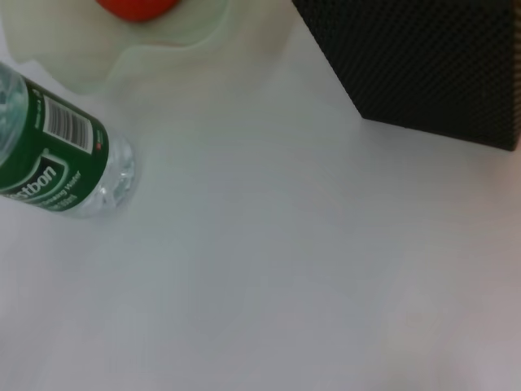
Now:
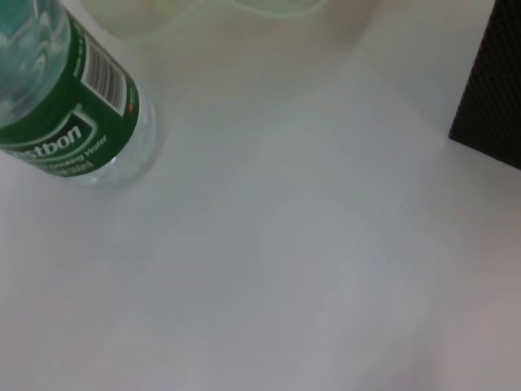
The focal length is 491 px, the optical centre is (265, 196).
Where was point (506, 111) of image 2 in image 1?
[372, 82]
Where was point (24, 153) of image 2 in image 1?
[17, 194]
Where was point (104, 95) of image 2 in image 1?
[68, 139]
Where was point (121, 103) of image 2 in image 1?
[88, 143]
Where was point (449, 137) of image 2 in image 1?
[363, 117]
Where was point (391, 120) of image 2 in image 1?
[316, 113]
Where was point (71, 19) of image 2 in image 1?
[29, 85]
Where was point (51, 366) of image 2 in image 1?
[74, 368]
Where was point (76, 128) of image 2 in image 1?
[49, 168]
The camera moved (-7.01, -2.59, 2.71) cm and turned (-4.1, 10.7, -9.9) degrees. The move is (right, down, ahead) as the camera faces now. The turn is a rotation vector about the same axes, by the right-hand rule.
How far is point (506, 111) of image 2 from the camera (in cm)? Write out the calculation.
In image 1: (372, 82)
Lens distortion: small
Corrected for the turn = (372, 82) rotated by (4.1, -10.7, 9.9) degrees = (301, 60)
Shift in x = 301 - 506 = -205 px
Pixels from centre = 301 - 265 = 36 px
Depth = (focal length * move right - pixels from centre * move ahead) / shift = (491 * (-7.01) - 36 * 2.71) / (-205) = (-3441.91 - 97.56) / (-205) = -3539.47 / (-205) = 17.3 cm
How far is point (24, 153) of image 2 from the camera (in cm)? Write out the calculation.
In image 1: (17, 194)
Lens distortion: small
Corrected for the turn = (17, 194) rotated by (4.1, -10.7, 9.9) degrees = (-105, 99)
Shift in x = -105 - 24 = -129 px
Pixels from centre = -105 - 265 = -370 px
Depth = (focal length * move right - pixels from centre * move ahead) / shift = (491 * (-7.01) - (-370) * 2.71) / (-129) = (-3441.91 - (-1002.7)) / (-129) = -2439.21 / (-129) = 18.9 cm
